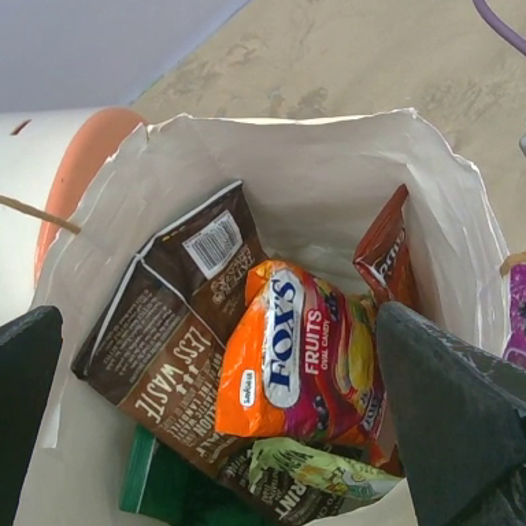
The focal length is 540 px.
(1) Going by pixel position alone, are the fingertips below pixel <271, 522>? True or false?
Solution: False.
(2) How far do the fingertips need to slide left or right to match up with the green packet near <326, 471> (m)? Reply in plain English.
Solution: I need to move sideways to line up with the green packet near <326, 471>, and the move is 0.058 m right.
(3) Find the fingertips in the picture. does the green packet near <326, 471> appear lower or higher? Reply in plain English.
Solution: In the picture, the green packet near <326, 471> appears lower than the fingertips.
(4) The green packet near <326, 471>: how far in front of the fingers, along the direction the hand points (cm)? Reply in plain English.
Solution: The along-axis distance from the fingertips to the green packet near <326, 471> works out to 2.7 cm.
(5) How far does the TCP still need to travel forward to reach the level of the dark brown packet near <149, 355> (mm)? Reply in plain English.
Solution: Depth-wise, along the approach, the dark brown packet near <149, 355> lies in front of the fingers by 86 mm.
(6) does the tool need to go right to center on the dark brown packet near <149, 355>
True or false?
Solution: False
